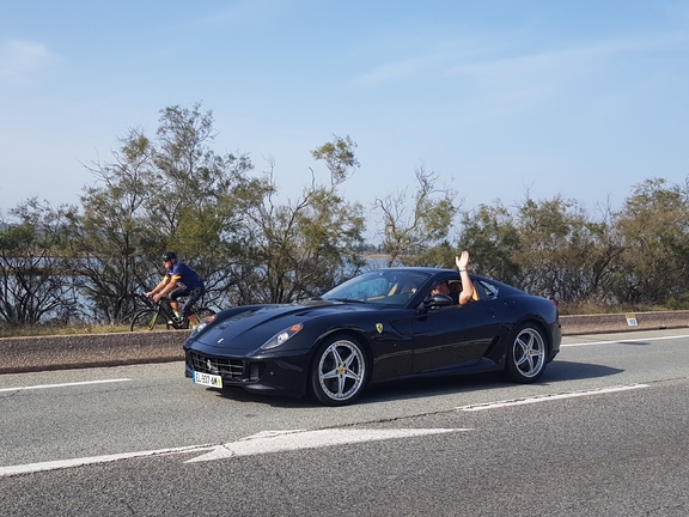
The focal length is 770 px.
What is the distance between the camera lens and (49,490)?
4699 mm

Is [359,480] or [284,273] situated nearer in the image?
[359,480]

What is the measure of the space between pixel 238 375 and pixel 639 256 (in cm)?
1925

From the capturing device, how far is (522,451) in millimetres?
6065

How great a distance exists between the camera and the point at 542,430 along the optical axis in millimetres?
6809

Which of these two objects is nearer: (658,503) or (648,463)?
(658,503)

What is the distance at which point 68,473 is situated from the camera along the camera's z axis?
5058 mm

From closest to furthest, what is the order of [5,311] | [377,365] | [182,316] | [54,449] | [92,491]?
[92,491] → [54,449] → [377,365] → [182,316] → [5,311]

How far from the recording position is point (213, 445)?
231 inches

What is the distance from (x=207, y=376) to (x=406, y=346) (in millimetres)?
2028

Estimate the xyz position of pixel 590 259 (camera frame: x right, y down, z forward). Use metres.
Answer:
(7.47, 0.02, 23.59)

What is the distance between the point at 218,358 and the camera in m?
7.33

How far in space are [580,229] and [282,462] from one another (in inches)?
776

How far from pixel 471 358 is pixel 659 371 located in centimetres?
354

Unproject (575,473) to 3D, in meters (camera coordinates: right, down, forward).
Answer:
(1.64, 1.53, 5.51)

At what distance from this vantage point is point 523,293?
31.3 feet

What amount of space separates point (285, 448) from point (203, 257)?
14306 millimetres

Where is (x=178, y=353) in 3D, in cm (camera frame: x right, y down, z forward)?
(-235, 135, 1093)

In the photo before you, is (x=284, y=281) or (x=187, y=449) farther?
(x=284, y=281)

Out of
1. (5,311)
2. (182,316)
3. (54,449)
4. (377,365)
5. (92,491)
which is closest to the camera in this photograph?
(92,491)

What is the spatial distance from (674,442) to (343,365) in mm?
2986

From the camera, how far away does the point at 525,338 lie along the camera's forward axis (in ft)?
30.4

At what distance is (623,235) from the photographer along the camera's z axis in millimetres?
23902
